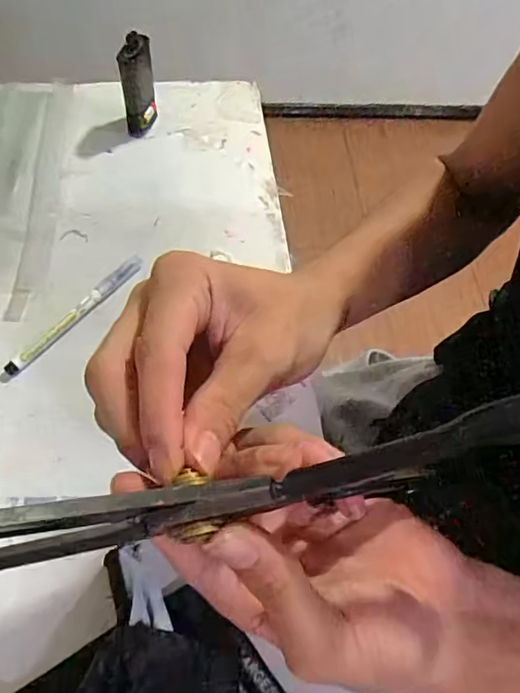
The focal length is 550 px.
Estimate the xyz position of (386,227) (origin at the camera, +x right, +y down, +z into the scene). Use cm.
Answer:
(7.4, -7.1, 32.3)

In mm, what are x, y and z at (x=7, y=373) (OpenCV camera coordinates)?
(-191, 20, 409)

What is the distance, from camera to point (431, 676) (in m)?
0.197

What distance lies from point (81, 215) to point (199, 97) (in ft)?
0.646

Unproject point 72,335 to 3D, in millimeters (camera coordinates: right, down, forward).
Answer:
(-147, -9, 425)

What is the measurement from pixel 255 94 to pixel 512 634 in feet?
1.774

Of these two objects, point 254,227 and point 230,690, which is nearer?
point 230,690

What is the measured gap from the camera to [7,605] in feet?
1.122

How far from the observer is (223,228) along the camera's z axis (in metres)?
0.495

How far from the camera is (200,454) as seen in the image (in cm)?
17.3

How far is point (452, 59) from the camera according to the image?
0.444 m

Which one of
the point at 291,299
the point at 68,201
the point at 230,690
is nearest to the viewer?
the point at 291,299

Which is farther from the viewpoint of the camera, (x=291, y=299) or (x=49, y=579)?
(x=49, y=579)

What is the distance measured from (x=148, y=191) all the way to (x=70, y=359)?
18.7cm

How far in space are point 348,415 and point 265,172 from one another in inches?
9.91

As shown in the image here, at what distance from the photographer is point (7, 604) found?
0.343 metres

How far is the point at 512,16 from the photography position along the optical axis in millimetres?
375

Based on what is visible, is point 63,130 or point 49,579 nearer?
point 49,579

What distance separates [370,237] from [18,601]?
0.310m

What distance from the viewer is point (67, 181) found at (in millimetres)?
505

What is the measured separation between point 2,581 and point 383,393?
0.321m

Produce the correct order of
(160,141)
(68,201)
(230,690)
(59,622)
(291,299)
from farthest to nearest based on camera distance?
(160,141) > (68,201) > (59,622) > (230,690) > (291,299)

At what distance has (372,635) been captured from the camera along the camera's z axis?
0.606 ft
